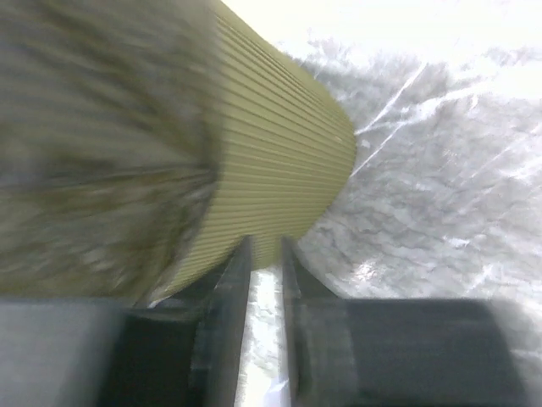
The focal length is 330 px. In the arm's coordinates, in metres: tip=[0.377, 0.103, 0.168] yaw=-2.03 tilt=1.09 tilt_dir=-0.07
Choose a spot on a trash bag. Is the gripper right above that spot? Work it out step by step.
Trash bag: at (112, 150)
Going straight down, the gripper lands at: (384, 238)
Gap right in the picture: about -0.002 m
Gap up in the picture: about 0.028 m
Picture right, in the arm's axes = (cos(yaw), sin(yaw)) = (cos(-2.03), sin(-2.03)) = (-0.443, -0.896)
Picture up, in the arm's axes = (-sin(yaw), cos(yaw)) = (0.896, -0.443)
Move = gap right * picture right + gap up * picture up = -0.002 * (-0.443, -0.896) + 0.028 * (0.896, -0.443) = (0.026, -0.011) m
New position = tip + move = (0.377, 0.103) + (0.026, -0.011) = (0.403, 0.092) m
Distance to move = sqrt(0.026^2 + (-0.011)^2) = 0.028 m
Lined up (within 0.02 m)? 0.028 >= 0.02, so no
